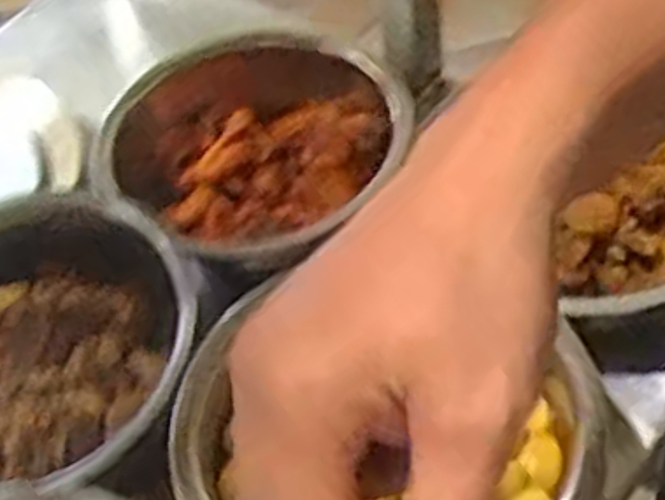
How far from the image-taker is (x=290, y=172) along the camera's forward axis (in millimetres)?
694

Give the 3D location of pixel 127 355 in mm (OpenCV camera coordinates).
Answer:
(-120, 62, 636)

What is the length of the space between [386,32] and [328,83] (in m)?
0.068

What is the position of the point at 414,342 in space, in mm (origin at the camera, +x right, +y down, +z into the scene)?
(20, 23, 272)

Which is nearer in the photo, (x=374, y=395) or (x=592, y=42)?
(x=374, y=395)

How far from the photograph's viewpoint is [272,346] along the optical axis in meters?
0.291

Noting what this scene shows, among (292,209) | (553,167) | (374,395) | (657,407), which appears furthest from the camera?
(292,209)

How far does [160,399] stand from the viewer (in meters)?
0.549

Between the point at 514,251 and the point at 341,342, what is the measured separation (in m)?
0.050

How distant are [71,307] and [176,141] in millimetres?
153

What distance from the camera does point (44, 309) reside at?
647 millimetres

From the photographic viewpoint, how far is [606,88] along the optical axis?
0.319 metres

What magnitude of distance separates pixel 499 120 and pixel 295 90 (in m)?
0.505

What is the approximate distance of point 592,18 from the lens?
0.337m

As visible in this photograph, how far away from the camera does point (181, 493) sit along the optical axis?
0.497m

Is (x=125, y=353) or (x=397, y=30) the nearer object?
(x=125, y=353)

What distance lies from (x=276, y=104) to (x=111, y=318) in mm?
231

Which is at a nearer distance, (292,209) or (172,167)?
(292,209)

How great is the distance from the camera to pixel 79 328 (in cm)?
65.3

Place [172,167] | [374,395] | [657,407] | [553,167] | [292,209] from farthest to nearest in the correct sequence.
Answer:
1. [172,167]
2. [292,209]
3. [657,407]
4. [553,167]
5. [374,395]

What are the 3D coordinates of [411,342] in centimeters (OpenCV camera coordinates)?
(1.9, 2.3, 27.2)

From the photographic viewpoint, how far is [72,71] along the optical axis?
0.934 meters
